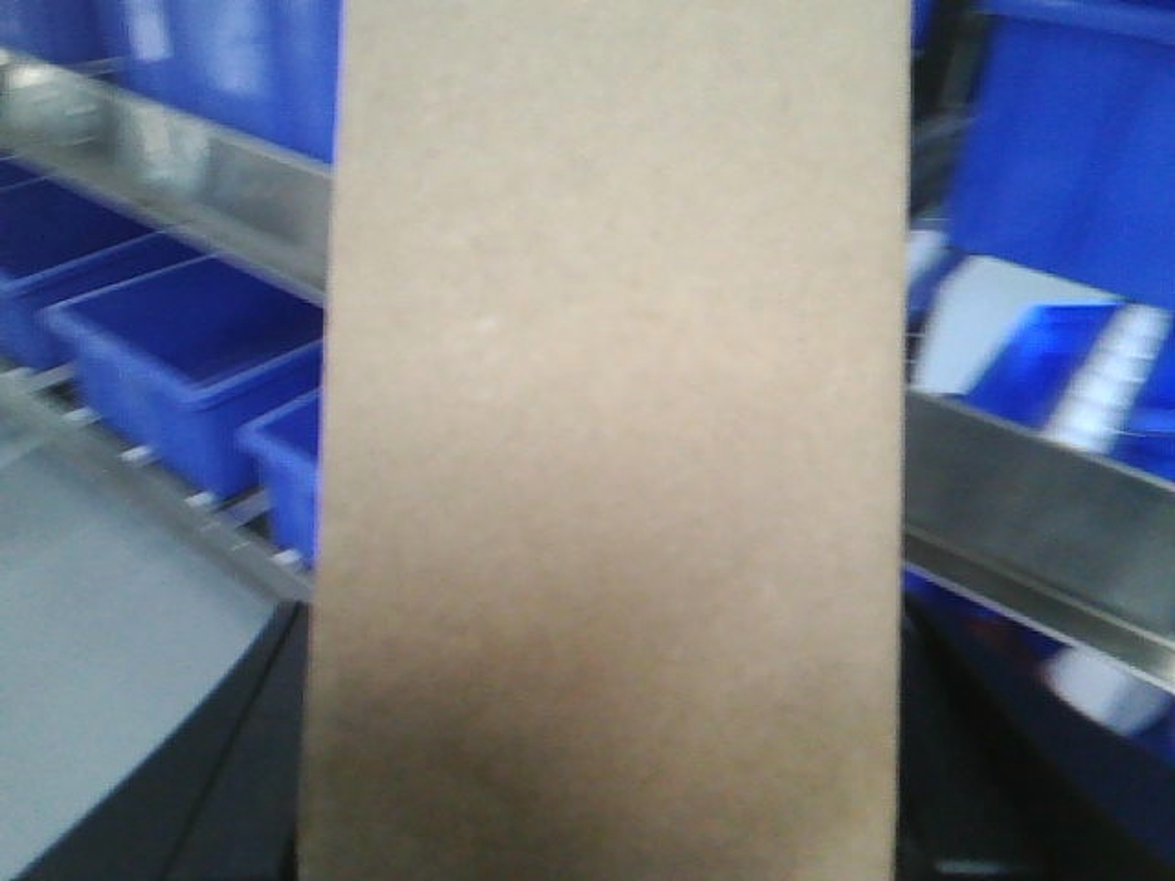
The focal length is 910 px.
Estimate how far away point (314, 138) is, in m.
0.672
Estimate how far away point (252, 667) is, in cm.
8.9
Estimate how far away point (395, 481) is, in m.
0.083
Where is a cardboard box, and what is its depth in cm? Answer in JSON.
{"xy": [606, 443], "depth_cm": 8.2}
